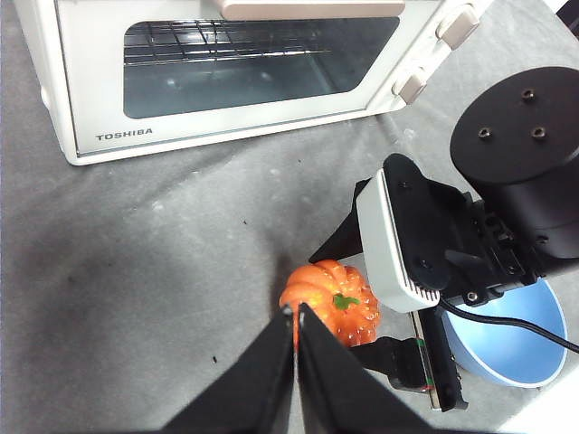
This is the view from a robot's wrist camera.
<question>Sideways adjustment for the steamer at (99, 99)?</question>
<answer>Left: 0.130 meters.</answer>
<question>How far is the bowl at (507, 343) in front of your fingers, counting only the direction they point?</question>
<answer>Roughly 0.233 meters.</answer>
<question>how far should the hand go to the side and up or down to be in front of the bowl at (507, 343)</question>
<answer>Right: 0.206 meters, then down: 0.187 meters.</answer>
<question>Before grasping, in my camera's picture, do I need to go up or down to point straight at the steamer at (99, 99)?</question>
<answer>Up.</answer>
<question>Please say if the pumpkin at (329, 304) is on the left or right of the tool.</question>
<answer>Right.</answer>
